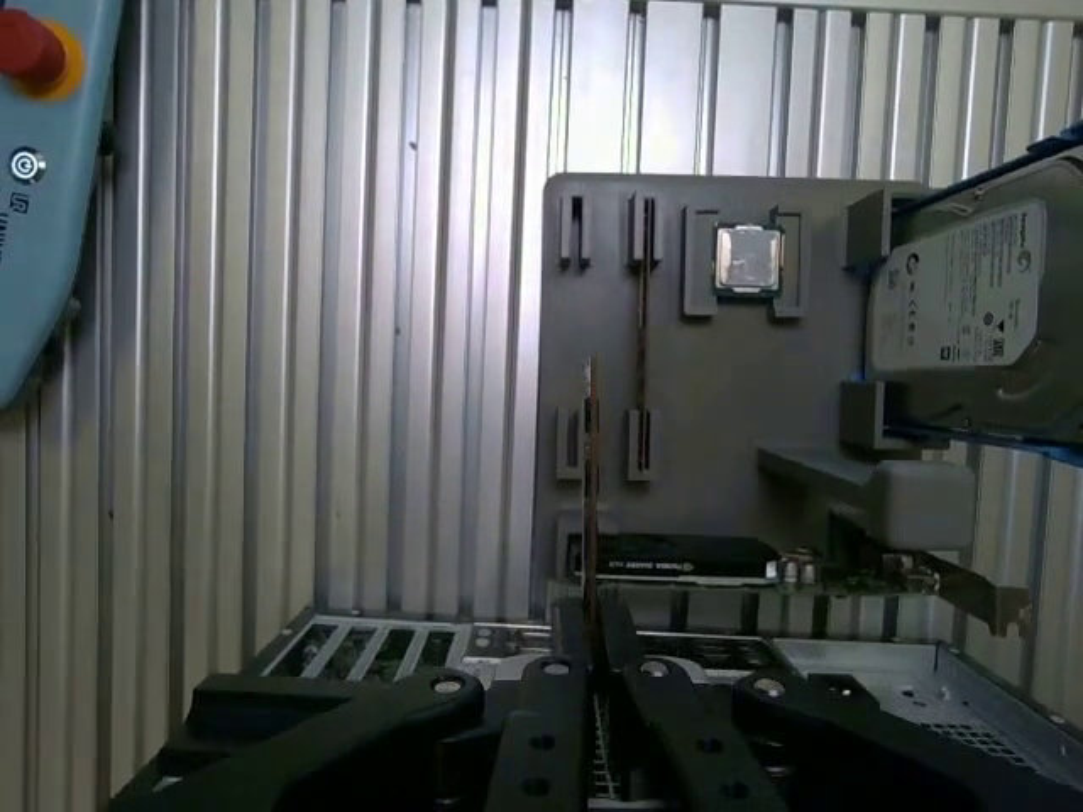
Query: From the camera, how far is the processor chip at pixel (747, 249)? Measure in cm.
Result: 33.8 cm
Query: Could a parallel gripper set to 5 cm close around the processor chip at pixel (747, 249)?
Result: yes
